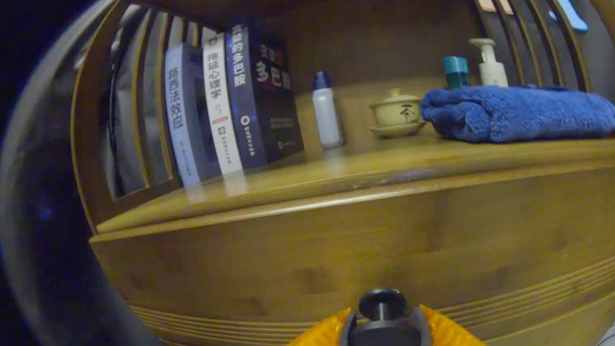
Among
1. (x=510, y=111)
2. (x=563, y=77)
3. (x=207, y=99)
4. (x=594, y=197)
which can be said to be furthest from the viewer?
(x=207, y=99)

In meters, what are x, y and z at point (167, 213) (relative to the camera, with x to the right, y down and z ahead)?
(-0.108, 0.027, 0.176)

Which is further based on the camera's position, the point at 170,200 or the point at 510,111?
the point at 170,200

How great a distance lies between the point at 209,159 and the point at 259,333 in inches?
11.48

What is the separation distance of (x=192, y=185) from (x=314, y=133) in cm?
25.4

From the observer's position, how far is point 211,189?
0.219 m

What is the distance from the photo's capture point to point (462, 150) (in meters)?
0.150

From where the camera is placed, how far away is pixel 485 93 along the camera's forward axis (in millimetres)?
160

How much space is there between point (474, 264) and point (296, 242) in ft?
0.319

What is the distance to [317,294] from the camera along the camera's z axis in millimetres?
133

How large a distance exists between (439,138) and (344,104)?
24.9 centimetres

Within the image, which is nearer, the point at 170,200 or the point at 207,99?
the point at 170,200

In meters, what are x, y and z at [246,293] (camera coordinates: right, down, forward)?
(-0.043, 0.081, 0.145)

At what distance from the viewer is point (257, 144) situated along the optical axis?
34.9 cm

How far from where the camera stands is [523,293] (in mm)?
104

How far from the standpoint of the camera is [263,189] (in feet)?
0.491

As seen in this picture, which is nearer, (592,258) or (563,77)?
(592,258)

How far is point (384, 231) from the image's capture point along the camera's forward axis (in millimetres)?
121

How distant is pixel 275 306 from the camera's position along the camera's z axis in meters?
0.141

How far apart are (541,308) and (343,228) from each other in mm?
150

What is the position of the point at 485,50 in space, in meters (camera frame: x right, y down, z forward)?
(0.262, -0.253, 0.320)

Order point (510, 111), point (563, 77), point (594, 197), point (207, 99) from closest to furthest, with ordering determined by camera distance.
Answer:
point (594, 197)
point (510, 111)
point (563, 77)
point (207, 99)

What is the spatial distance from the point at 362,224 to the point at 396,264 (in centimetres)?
3.1
